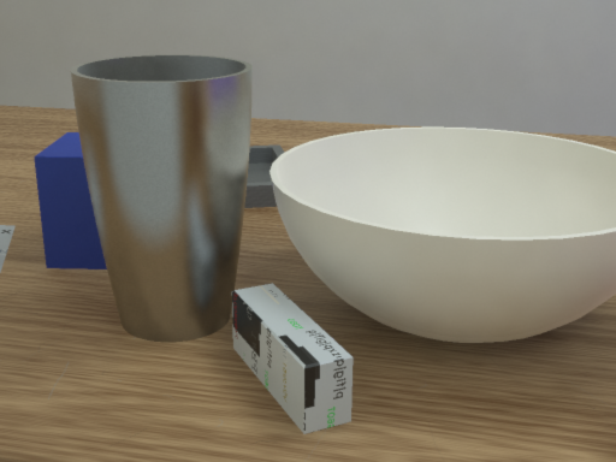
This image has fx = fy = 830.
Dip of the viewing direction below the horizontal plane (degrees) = 20°
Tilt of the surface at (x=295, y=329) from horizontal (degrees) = 0°
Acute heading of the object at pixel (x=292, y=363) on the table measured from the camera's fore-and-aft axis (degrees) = 26°
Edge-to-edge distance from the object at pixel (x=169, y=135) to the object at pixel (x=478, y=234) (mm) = 11 millimetres
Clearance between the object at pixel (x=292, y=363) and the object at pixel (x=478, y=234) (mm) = 18 millimetres
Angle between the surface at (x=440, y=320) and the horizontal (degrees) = 50°
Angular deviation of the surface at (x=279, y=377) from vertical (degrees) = 0°
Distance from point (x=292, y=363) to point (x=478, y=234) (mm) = 190 millimetres
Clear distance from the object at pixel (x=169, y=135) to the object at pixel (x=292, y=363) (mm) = 14 millimetres
